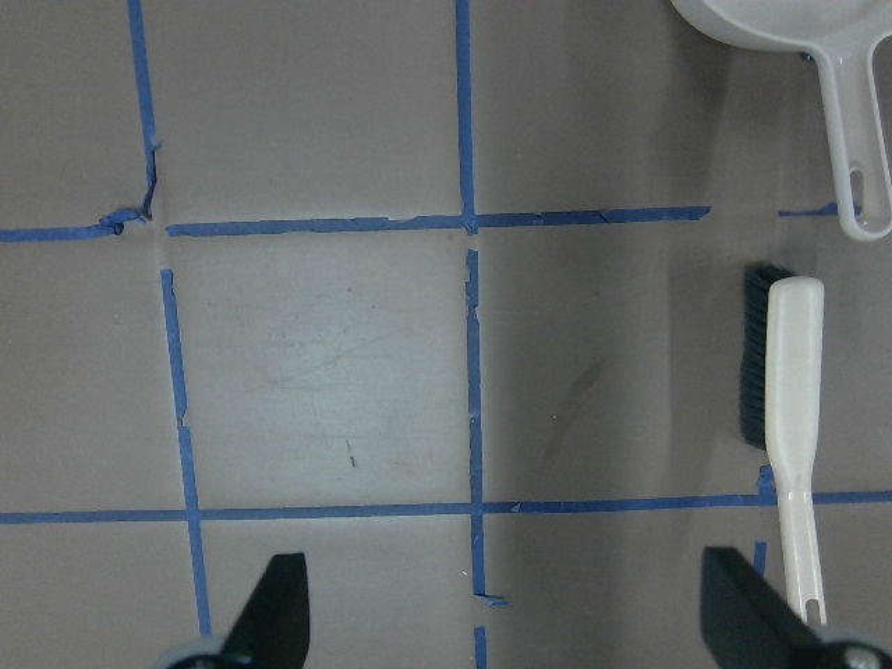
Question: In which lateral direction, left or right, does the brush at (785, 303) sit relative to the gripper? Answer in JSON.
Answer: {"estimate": "right"}

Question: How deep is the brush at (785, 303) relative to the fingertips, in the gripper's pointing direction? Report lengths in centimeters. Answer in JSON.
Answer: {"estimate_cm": 30.0}

